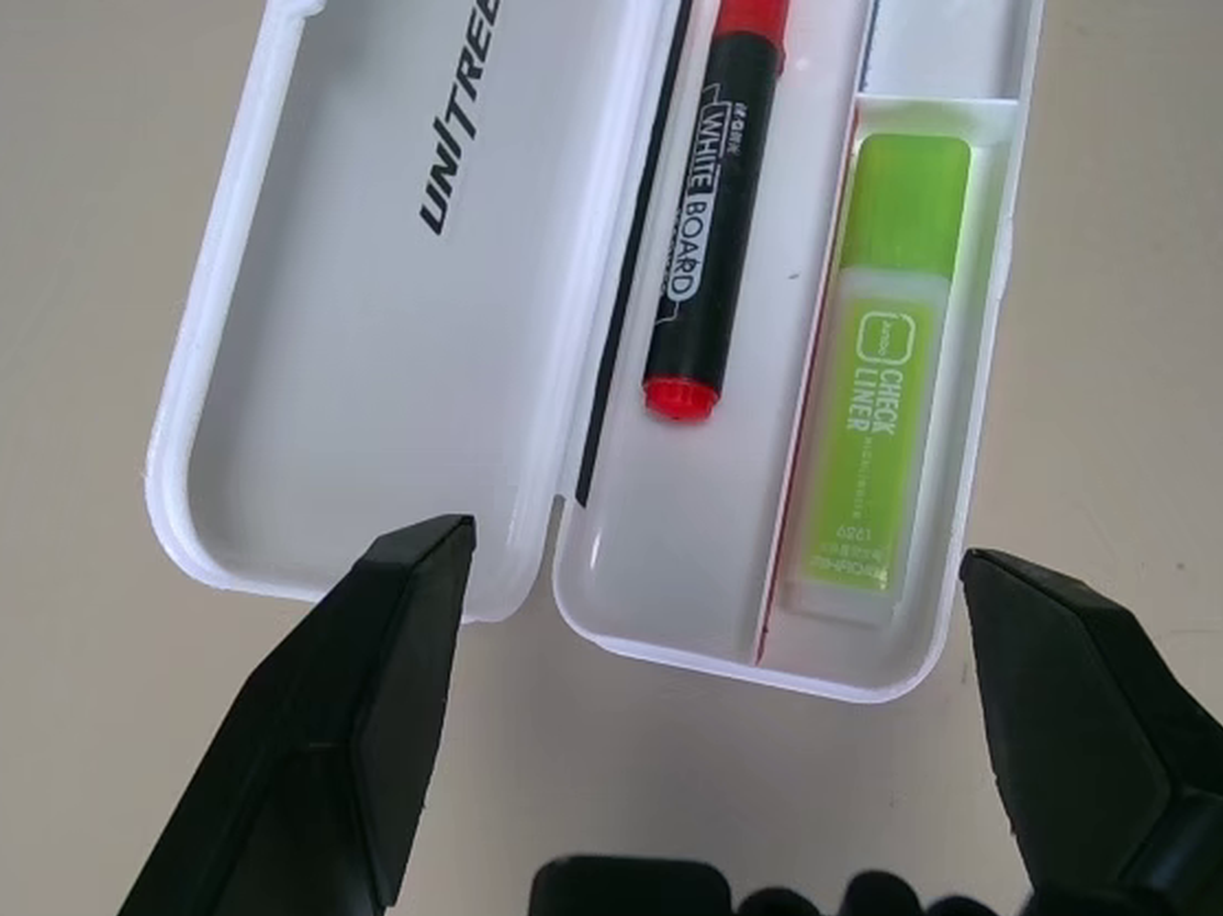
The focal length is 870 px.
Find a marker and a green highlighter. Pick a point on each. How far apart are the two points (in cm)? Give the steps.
Marker: pixel (683, 383), depth ~ 19.6 cm
Green highlighter: pixel (888, 306), depth ~ 19.3 cm
Gap across the image ~ 4.8 cm
Depth gap = 19.6 - 19.3 = 0.3 cm
Total distance = sqrt(gap across the image**2 + depth gap**2) = sqrt(4.8**2 + 0.3**2) = 4.8 cm
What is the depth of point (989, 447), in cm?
19.2
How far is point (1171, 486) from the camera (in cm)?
18.2
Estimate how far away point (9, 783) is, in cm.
22.8
